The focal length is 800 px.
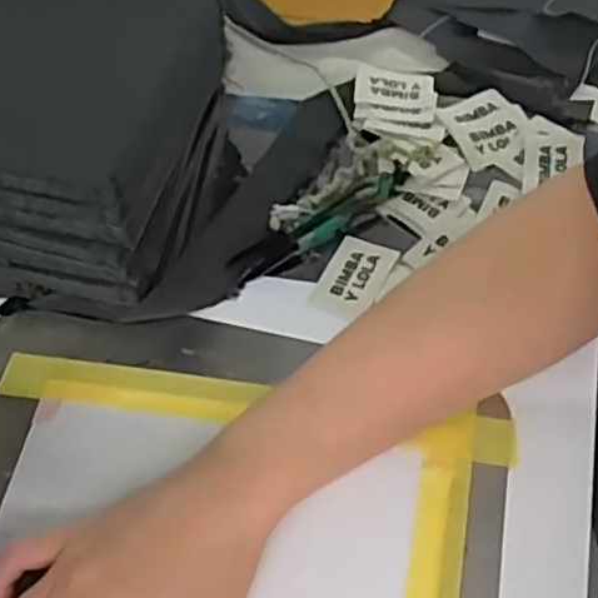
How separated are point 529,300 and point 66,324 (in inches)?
9.73

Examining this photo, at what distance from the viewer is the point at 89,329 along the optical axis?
0.440 meters

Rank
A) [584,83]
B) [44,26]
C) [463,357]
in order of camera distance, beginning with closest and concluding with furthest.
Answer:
[463,357], [44,26], [584,83]

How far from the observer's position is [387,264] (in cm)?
44.7

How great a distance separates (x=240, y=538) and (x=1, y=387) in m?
0.169

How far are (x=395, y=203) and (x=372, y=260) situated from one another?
0.040 metres

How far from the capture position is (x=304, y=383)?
35.7 centimetres

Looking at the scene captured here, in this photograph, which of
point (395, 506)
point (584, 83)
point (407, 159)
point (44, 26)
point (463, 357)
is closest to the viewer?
point (463, 357)

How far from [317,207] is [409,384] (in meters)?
0.159

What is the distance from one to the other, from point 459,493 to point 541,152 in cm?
21.9

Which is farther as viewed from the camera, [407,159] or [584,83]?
[584,83]

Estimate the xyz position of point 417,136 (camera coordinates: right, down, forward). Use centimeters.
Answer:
(7.1, -9.6, 48.5)

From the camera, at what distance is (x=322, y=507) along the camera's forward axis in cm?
38.5

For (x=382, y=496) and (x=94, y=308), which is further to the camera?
(x=94, y=308)

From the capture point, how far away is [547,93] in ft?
1.622

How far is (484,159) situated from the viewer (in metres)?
0.480

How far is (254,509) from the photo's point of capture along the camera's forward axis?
0.339m

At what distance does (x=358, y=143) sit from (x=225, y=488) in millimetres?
243

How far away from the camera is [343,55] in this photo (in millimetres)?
556

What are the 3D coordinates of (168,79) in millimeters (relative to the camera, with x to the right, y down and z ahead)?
(-66, -112, 431)

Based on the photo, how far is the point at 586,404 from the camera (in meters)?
0.387

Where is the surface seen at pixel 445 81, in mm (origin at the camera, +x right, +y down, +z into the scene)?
(96, -141, 528)
